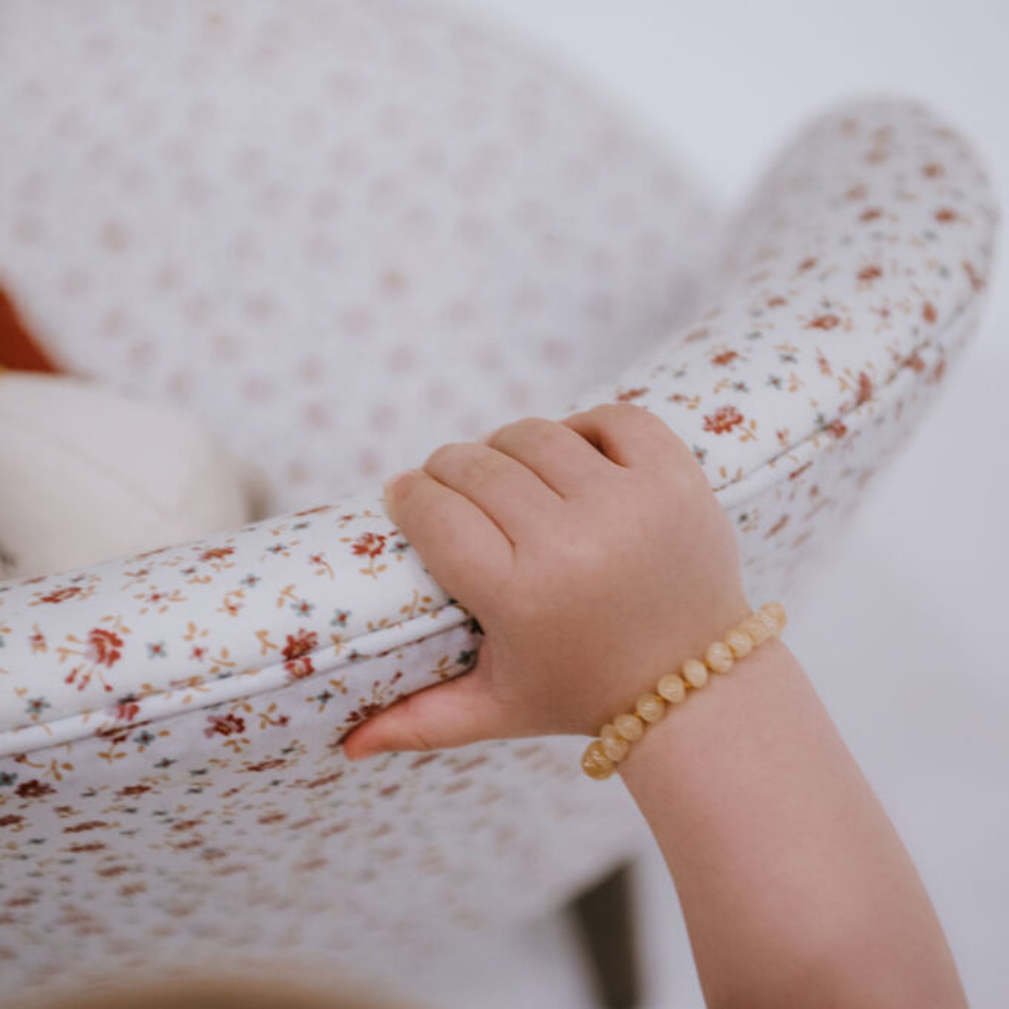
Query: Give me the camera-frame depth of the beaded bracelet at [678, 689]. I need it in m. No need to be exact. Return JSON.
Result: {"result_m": 0.24}
